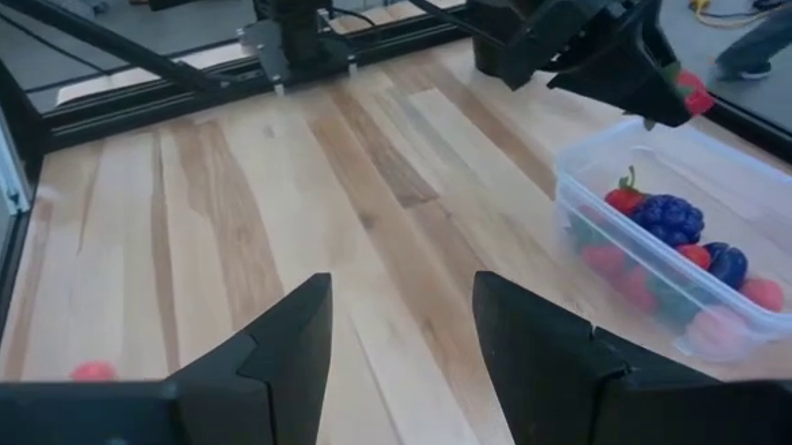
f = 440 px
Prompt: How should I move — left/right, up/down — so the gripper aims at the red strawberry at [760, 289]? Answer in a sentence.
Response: I'd say 10.6 inches right and 4.0 inches down.

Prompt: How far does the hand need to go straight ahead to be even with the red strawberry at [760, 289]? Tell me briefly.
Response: 6.7 inches ahead.

